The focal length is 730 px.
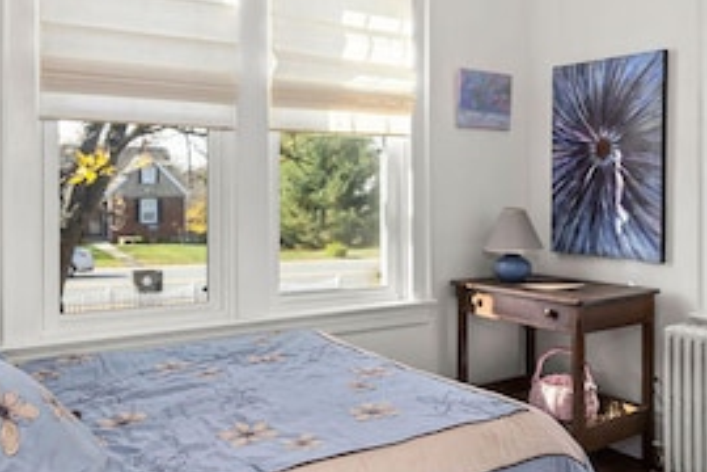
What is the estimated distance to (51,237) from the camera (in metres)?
2.81

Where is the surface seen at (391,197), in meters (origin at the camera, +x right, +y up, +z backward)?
(0.20, 0.20, -3.68)

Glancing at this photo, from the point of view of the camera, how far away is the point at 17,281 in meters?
2.70

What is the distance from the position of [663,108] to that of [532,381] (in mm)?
1434

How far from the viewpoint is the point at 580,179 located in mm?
3676

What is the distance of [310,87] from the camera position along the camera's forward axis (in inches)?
129

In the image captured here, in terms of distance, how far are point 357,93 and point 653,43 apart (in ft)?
4.56

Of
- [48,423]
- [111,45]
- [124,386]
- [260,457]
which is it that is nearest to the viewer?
[48,423]

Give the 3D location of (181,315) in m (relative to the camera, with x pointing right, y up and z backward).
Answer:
(-0.71, -0.33, -3.08)

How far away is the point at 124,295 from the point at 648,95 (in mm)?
2480

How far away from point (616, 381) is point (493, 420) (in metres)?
1.92

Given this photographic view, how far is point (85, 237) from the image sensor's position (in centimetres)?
294

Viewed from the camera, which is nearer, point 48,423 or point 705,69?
point 48,423

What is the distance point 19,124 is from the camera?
2.69 metres

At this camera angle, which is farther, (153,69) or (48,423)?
(153,69)

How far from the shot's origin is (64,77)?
9.05 ft

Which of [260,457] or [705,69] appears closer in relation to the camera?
[260,457]

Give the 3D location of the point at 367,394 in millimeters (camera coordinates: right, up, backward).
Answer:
(45, -452, -2107)

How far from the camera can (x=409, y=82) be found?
141 inches

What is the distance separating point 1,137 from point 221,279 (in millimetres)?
1021

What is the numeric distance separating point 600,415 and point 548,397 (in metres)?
0.33

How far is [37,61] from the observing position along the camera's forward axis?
8.95 feet

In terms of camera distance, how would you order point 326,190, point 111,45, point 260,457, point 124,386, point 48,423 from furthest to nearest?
point 326,190 → point 111,45 → point 124,386 → point 260,457 → point 48,423
